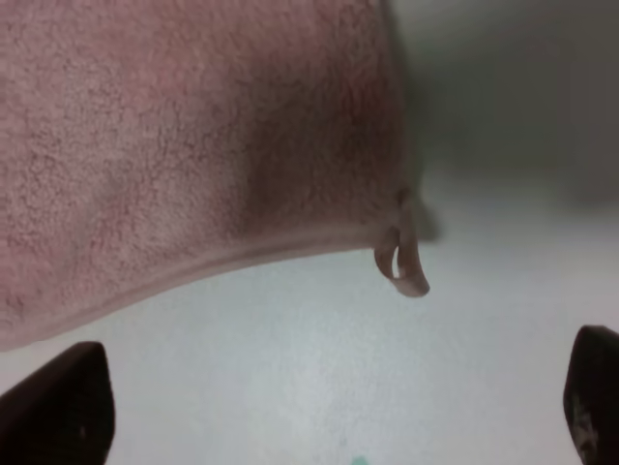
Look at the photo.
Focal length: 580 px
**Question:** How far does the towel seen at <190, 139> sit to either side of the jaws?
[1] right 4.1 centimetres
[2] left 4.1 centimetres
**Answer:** [2]

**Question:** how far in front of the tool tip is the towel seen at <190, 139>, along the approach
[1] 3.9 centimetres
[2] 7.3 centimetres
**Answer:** [2]

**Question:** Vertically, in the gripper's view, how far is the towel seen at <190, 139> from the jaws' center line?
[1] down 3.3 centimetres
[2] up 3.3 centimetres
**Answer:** [2]

